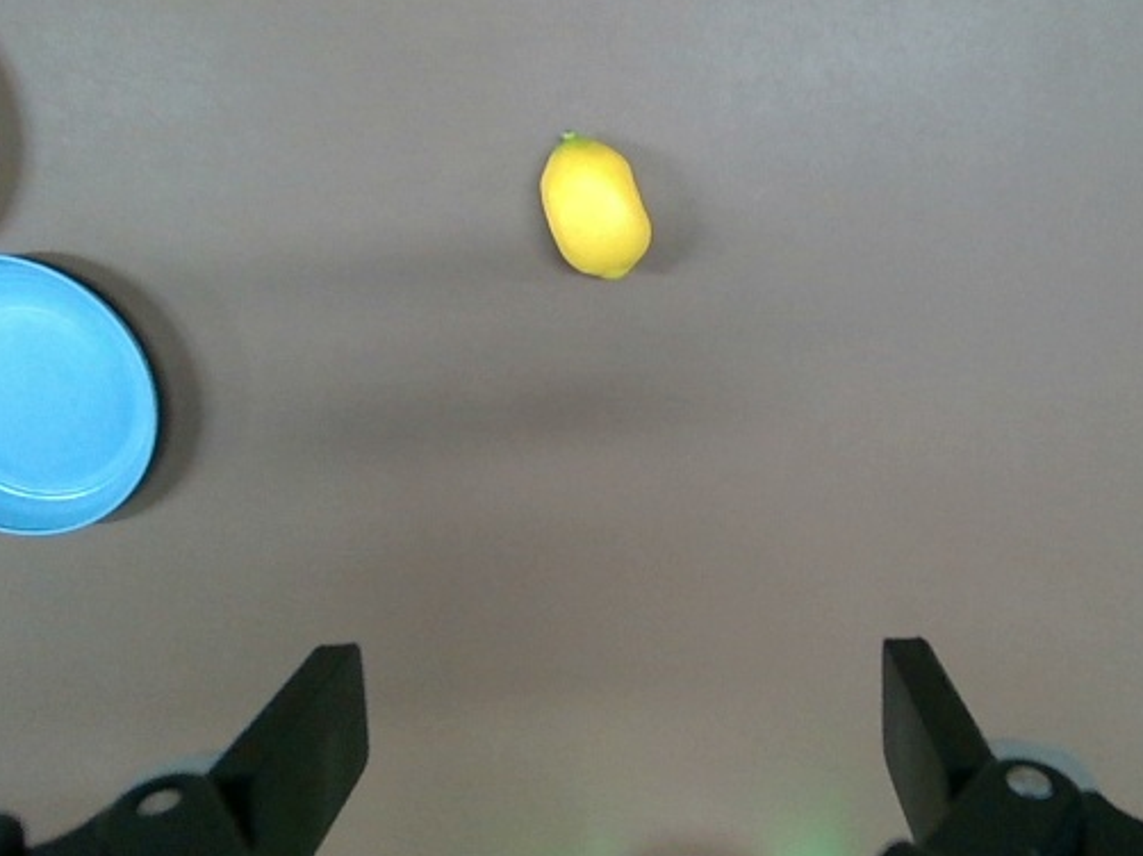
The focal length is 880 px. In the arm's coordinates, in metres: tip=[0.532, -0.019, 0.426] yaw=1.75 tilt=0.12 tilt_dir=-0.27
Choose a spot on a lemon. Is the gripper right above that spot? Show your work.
Lemon: pixel (599, 224)
Going straight down, the gripper lands at: (694, 279)
Error right in the picture ≈ -0.053 m
Error up in the picture ≈ 0.042 m
Picture right, in the arm's axes = (cos(yaw), sin(yaw)) = (cos(1.75), sin(1.75)) = (-0.178, 0.984)
Picture up, in the arm's axes = (-sin(yaw), cos(yaw)) = (-0.984, -0.178)
Move = error right · picture right + error up · picture up = -0.053 · (-0.178, 0.984) + 0.042 · (-0.984, -0.178) = (-0.032, -0.060) m
Goal = tip + move = (0.532, -0.019) + (-0.032, -0.060) = (0.500, -0.079) m
Distance to move = √((-0.032)² + (-0.060)²) = 0.068 m
Lined up (within 0.02 m)? 0.068 ≥ 0.02, so no
